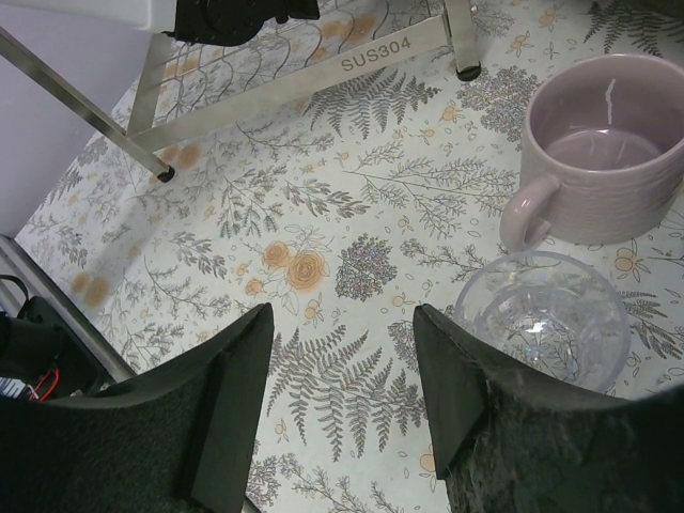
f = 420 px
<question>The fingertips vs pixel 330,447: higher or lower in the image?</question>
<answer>Higher.</answer>
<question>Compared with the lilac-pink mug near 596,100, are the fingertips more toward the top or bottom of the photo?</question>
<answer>Bottom.</answer>
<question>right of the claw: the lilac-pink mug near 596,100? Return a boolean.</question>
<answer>True</answer>
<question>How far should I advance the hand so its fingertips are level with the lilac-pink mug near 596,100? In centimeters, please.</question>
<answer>18.4 cm.</answer>
